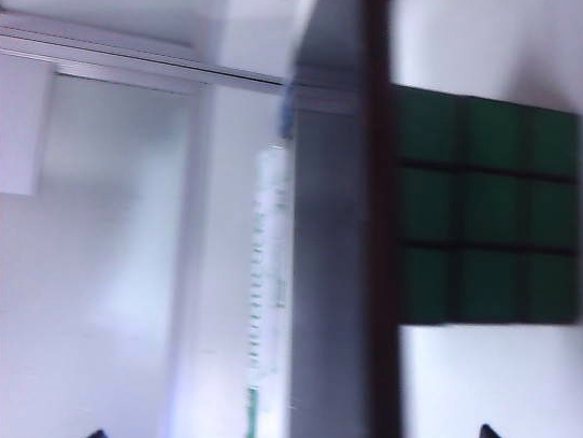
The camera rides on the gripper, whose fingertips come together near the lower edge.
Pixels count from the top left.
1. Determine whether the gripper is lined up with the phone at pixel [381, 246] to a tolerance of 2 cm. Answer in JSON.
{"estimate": false}
